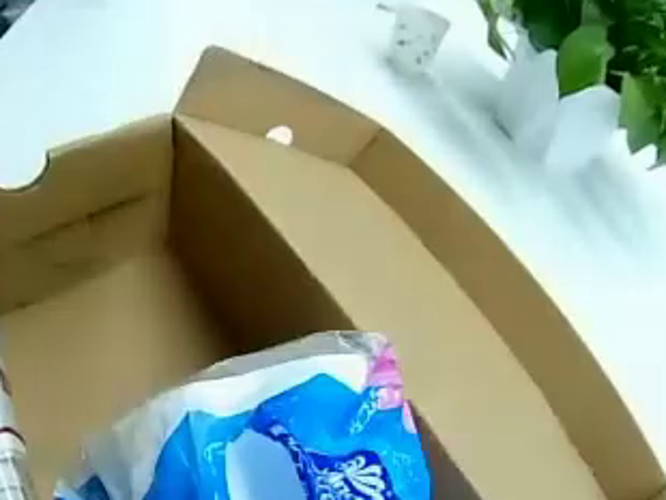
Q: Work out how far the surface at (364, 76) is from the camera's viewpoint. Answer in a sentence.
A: The image puts the surface at (364, 76) at a depth of 0.505m.
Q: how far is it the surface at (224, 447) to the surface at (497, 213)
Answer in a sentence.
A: A straight line from the surface at (224, 447) to the surface at (497, 213) would be 0.350m long.
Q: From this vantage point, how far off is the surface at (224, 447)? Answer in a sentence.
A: The surface at (224, 447) is at a depth of 0.073m.
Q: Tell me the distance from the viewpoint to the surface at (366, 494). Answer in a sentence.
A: Looking through the camera, the surface at (366, 494) is about 0.071m away.
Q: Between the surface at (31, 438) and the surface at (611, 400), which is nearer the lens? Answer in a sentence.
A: Between the surface at (31, 438) and the surface at (611, 400), the nearer to the camera turns out to be the surface at (31, 438).
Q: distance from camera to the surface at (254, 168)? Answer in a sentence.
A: Seen from the camera, the surface at (254, 168) lies at a depth of 0.199m.
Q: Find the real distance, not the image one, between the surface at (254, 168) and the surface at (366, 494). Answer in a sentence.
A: The straight-line distance between the surface at (254, 168) and the surface at (366, 494) is 0.155m.
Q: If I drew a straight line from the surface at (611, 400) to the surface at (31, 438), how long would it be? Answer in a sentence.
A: The segment joining the surface at (611, 400) and the surface at (31, 438) has a length of 0.303m.
